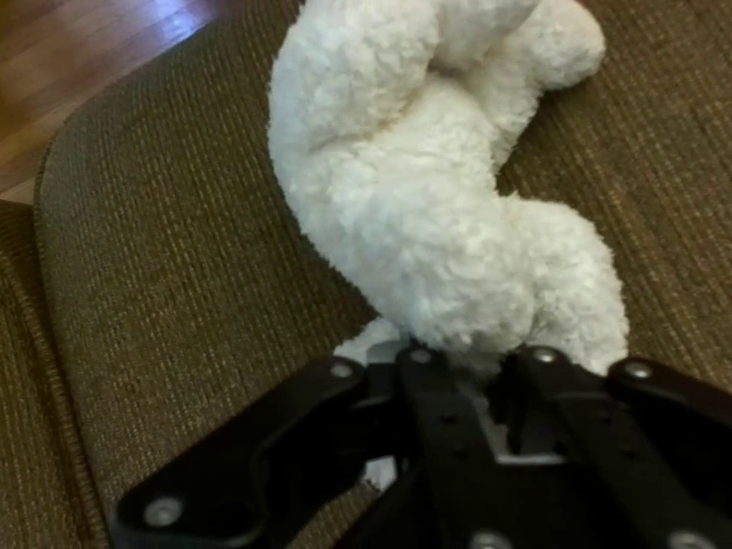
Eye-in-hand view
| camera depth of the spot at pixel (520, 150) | 0.223 m |
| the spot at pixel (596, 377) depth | 0.129 m |
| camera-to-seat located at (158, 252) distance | 0.248 m |
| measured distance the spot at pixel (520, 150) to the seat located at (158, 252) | 0.160 m |
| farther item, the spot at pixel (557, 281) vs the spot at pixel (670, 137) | the spot at pixel (670, 137) |
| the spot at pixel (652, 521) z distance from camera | 0.073 m |
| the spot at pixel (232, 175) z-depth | 0.245 m |
